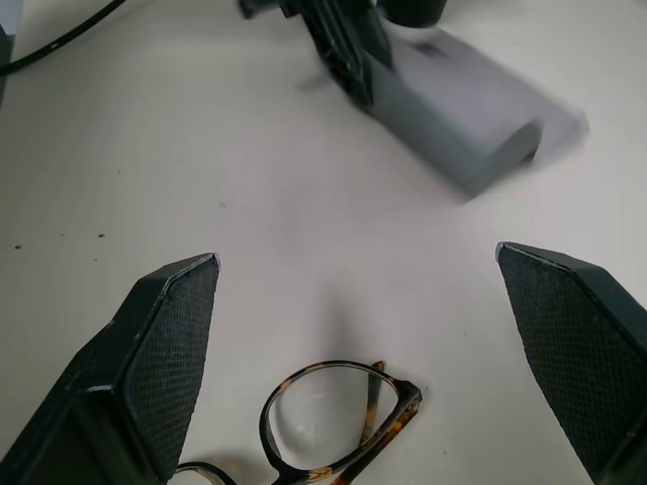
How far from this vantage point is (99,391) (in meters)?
0.055

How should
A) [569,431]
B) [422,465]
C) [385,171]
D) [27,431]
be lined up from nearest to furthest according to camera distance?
[27,431], [569,431], [422,465], [385,171]

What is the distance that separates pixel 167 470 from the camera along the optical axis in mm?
68

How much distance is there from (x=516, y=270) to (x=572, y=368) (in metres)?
0.027

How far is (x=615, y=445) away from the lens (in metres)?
0.063

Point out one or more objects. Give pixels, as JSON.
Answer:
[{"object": "glasses", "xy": [339, 425]}]

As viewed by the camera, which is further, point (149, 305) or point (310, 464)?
point (310, 464)

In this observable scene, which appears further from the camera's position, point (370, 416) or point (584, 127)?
point (584, 127)

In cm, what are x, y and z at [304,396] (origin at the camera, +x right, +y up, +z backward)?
(-0.5, -6.1, -15.8)

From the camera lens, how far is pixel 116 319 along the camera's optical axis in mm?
65

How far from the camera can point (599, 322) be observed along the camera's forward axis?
6.6cm

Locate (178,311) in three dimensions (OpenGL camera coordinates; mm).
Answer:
(-26, -13, -75)

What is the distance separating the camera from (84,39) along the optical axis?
29.4cm

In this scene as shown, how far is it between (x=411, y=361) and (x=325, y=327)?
0.039 metres

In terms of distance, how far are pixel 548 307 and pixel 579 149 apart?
0.224m

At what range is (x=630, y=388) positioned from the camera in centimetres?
6.0

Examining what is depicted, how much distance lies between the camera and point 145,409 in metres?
0.061
